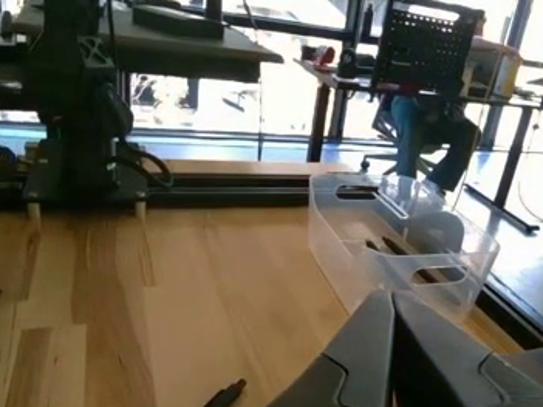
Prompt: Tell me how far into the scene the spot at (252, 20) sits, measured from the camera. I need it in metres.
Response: approx. 3.358m

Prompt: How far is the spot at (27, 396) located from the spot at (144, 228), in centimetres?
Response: approx. 25.4cm

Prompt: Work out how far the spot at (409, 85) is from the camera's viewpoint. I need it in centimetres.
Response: approx. 235.3cm

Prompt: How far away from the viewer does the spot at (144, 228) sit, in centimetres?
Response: approx. 57.4cm

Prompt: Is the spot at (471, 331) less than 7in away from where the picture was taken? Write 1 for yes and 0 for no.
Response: 0

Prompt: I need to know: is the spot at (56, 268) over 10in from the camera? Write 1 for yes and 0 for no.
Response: 1

